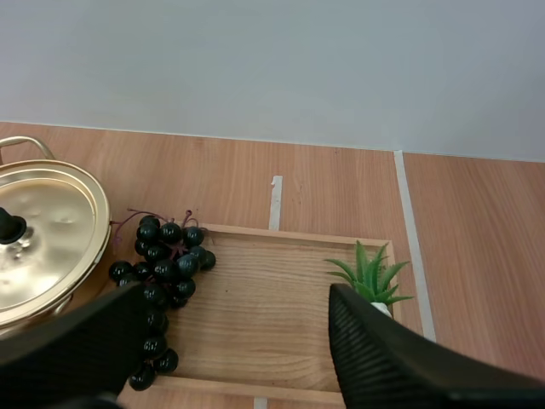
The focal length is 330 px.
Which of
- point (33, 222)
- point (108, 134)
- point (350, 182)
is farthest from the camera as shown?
point (108, 134)

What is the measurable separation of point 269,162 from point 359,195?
0.410 feet

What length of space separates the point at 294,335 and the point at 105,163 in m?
0.323

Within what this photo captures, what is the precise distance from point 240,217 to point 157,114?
180mm

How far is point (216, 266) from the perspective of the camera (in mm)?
351

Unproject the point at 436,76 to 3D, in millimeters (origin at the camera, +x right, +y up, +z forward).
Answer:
(175, 143, 355)

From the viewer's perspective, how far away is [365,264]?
11.78 inches

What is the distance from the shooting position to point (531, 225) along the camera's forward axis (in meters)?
0.401

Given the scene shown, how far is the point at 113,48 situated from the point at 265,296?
1.016ft

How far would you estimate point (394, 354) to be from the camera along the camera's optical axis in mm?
67

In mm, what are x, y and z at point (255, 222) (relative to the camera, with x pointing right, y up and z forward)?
(-23, -18, 391)

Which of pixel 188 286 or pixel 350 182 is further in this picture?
pixel 350 182

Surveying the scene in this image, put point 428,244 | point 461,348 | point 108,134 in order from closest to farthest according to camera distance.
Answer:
point 461,348 → point 428,244 → point 108,134

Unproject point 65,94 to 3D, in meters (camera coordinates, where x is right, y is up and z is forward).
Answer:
(-0.263, 0.143, 0.412)

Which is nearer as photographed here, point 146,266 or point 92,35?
point 146,266

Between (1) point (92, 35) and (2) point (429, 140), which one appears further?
(2) point (429, 140)

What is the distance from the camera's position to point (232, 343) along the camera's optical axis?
1.022 feet

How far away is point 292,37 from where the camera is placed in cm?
33.0

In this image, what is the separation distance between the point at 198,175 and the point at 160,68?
0.132 metres

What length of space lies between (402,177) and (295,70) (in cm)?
19.7

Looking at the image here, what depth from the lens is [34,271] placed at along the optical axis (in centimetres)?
27.7

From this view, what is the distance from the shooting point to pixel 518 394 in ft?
0.164

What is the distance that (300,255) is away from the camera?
1.187 feet
